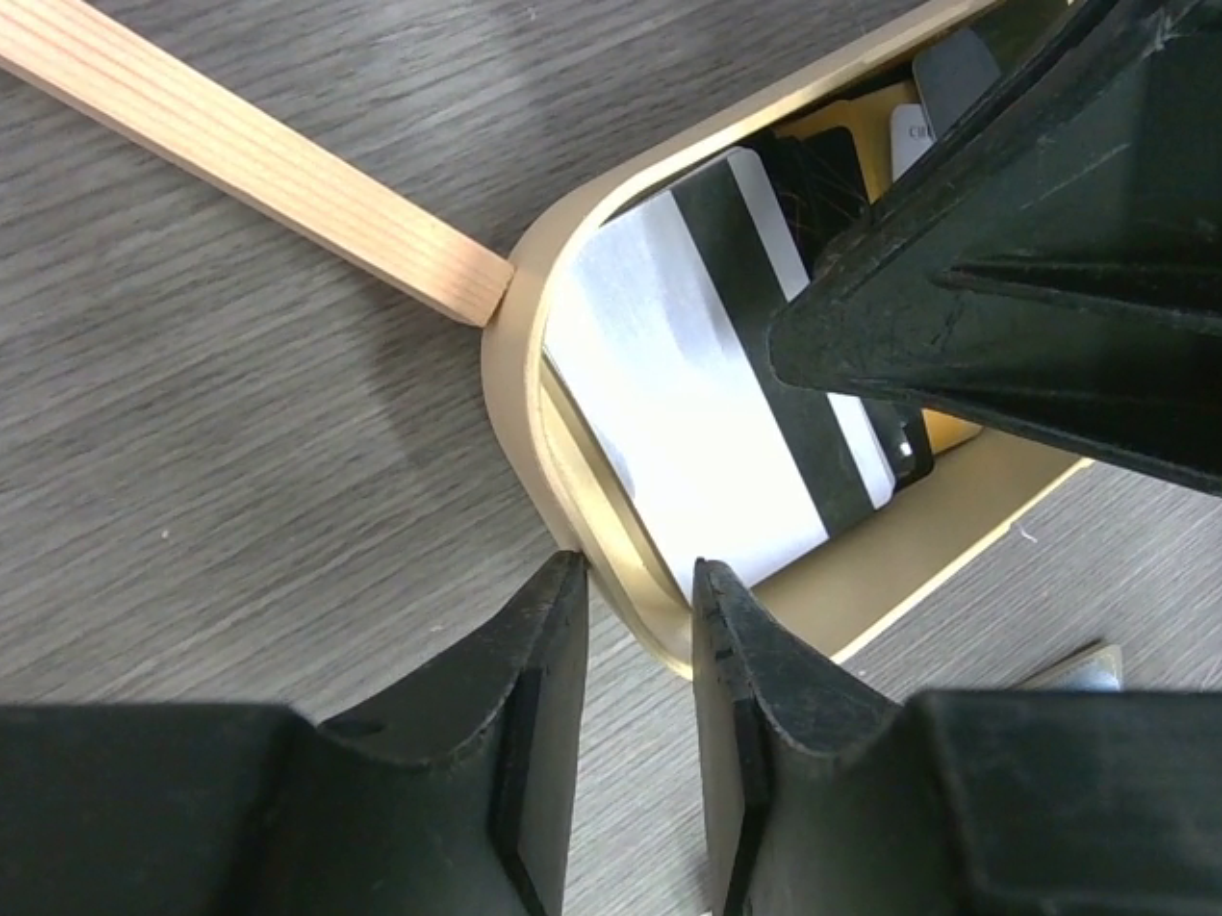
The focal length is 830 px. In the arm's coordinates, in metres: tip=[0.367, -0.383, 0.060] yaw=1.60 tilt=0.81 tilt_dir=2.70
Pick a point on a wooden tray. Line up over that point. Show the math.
Wooden tray: pixel (840, 595)
Spot straight below the gripper: (626, 560)
Offset right in the image: about 0.051 m
Offset up in the image: about -0.014 m
Image right, in the arm's axes = (cos(yaw), sin(yaw)) = (cos(1.60), sin(1.60)) = (-0.029, 1.000)
Image up, in the arm's axes = (-sin(yaw), cos(yaw)) = (-1.000, -0.029)
Move = offset right * image right + offset up * image up = 0.051 * (-0.029, 1.000) + (-0.014) * (-1.000, -0.029) = (0.013, 0.051) m
Target = tip + move = (0.367, -0.383) + (0.013, 0.051) = (0.380, -0.332) m
Length of the move = sqrt(0.013^2 + 0.051^2) = 0.053 m
Lined up before moving (within 0.02 m)? 0.053 >= 0.02, so no
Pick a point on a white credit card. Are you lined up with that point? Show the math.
White credit card: pixel (653, 360)
Spot straight below the gripper: (626, 560)
Offset right in the image: about 0.012 m
Offset up in the image: about 0.036 m
Image right, in the arm's axes = (cos(yaw), sin(yaw)) = (cos(1.60), sin(1.60)) = (-0.029, 1.000)
Image up, in the arm's axes = (-sin(yaw), cos(yaw)) = (-1.000, -0.029)
Move = offset right * image right + offset up * image up = 0.012 * (-0.029, 1.000) + 0.036 * (-1.000, -0.029) = (-0.036, 0.011) m
Target = tip + move = (0.367, -0.383) + (-0.036, 0.011) = (0.331, -0.372) m
Length of the move = sqrt((-0.036)^2 + 0.011^2) = 0.038 m
Lined up (within 0.02 m)? 0.038 >= 0.02, so no
